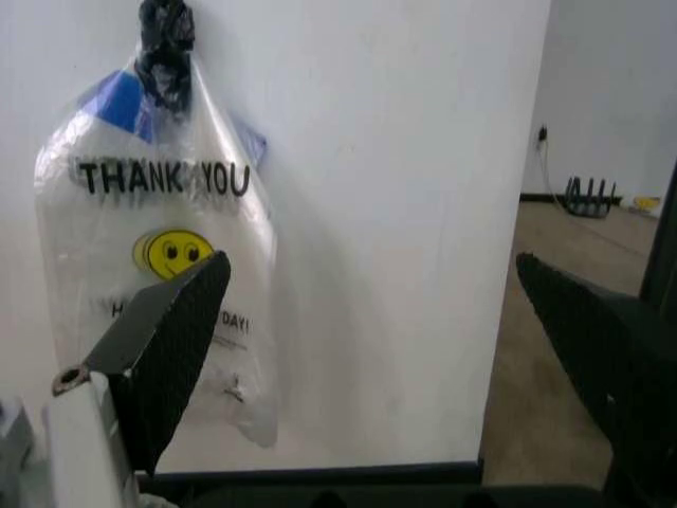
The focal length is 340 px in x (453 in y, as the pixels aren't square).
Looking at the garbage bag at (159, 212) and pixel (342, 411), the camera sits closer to the garbage bag at (159, 212).
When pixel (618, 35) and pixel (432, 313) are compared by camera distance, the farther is pixel (618, 35).
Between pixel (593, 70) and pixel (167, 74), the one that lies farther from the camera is pixel (593, 70).
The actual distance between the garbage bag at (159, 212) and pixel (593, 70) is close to 297.1 centimetres.
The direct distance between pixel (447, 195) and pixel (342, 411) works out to 32.7 centimetres.
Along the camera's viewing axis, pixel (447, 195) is 51.5 centimetres out.
